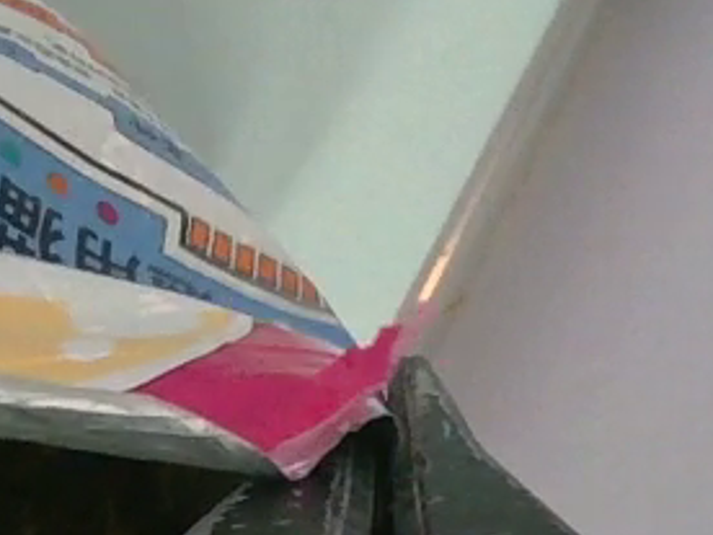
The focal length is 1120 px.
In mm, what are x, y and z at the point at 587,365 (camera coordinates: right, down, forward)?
(117, 49, 561)

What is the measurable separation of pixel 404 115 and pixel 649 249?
0.481ft

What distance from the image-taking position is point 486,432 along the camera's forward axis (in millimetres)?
587

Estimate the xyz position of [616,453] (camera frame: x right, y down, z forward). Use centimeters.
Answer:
(12.4, 8.9, 53.1)

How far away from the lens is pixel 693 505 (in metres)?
0.495

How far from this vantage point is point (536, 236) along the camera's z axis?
0.616 metres

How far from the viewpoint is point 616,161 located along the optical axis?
603 millimetres

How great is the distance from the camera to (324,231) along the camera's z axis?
1.689ft

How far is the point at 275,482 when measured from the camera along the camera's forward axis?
9.9 cm

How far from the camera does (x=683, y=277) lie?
545 millimetres

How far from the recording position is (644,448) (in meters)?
0.523

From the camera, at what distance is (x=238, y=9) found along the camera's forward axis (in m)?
0.458

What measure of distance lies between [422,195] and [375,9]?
0.096 metres

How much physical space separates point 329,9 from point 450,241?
146mm

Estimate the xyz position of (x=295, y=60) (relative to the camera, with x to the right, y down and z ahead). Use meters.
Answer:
(-0.026, -0.090, 0.483)

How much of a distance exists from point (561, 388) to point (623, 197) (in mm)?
108
